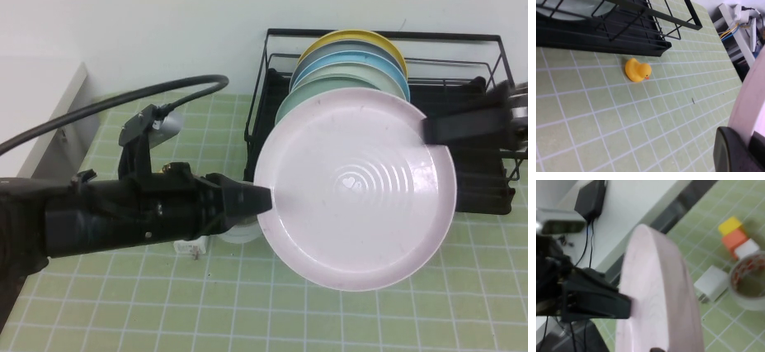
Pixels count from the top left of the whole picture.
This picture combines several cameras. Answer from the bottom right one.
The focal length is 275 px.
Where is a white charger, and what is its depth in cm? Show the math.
Pixel: (713, 283)
Edges: (701, 275), (721, 294)
Apparent span = √((721 − 701)² + (294 − 275)²) = 28 px
Actual span ≈ 4.7 cm
Depth = focal length × actual span / apparent span = 275 × 4.7 / 28 = 46.2 cm
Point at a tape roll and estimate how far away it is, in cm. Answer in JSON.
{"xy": [750, 281], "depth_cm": 46.8}
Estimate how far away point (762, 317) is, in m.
0.43
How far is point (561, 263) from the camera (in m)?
0.30
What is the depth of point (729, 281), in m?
0.45
